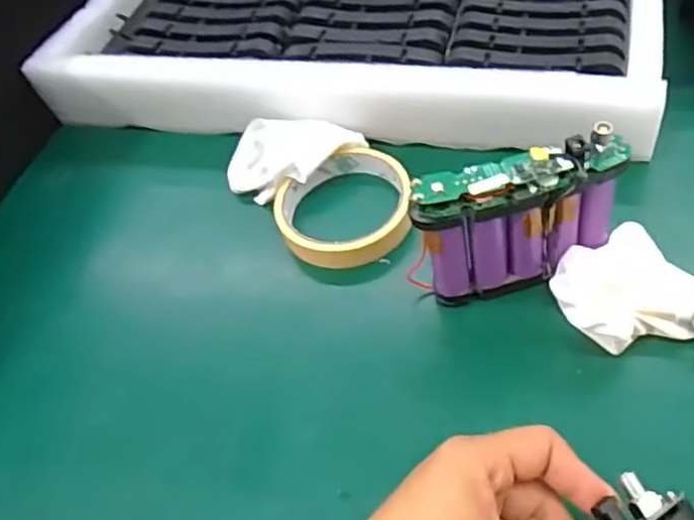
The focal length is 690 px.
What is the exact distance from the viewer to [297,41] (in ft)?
1.685

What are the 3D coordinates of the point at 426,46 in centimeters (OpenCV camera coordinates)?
(5.7, -15.5, 48.4)

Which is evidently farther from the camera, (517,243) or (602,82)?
(602,82)

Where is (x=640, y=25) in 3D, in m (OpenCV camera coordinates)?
(0.202, -0.162, 0.440)

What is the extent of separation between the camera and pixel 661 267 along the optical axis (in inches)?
14.12

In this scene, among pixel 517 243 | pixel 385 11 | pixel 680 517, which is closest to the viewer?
pixel 680 517

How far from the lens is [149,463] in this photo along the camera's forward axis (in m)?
0.387

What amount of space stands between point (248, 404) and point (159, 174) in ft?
0.676

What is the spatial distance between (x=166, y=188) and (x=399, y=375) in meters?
0.226

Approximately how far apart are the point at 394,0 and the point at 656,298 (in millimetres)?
313

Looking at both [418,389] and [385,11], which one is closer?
[418,389]

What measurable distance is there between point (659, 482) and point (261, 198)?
301 millimetres

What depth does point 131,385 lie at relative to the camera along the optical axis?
415mm

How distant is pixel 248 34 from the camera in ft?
1.736

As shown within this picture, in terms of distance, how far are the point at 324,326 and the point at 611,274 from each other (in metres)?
0.168

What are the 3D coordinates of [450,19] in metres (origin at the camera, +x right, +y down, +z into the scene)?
(0.077, -0.181, 0.499)

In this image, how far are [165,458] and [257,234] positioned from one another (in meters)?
0.145

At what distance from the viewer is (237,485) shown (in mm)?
370

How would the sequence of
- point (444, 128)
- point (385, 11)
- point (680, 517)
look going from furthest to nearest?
1. point (385, 11)
2. point (444, 128)
3. point (680, 517)

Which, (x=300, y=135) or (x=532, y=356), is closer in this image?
(x=532, y=356)

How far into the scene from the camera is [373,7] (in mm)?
526

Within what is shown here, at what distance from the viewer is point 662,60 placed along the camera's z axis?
0.409 meters

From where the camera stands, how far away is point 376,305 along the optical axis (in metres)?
0.418
